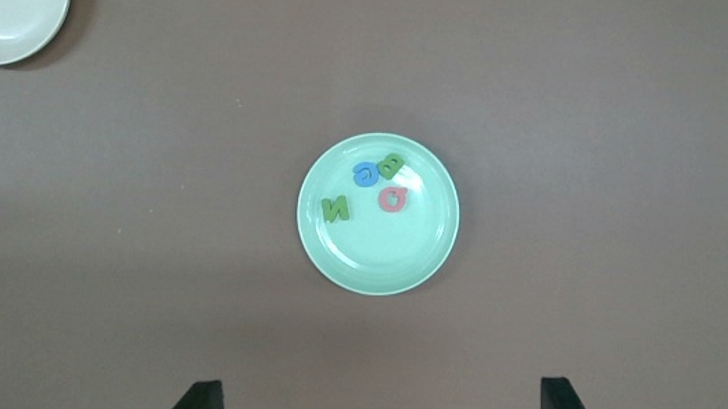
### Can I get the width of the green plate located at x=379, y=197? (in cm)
Something like 19.7 centimetres.

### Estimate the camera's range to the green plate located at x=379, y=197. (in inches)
It's about 26.5 inches away.

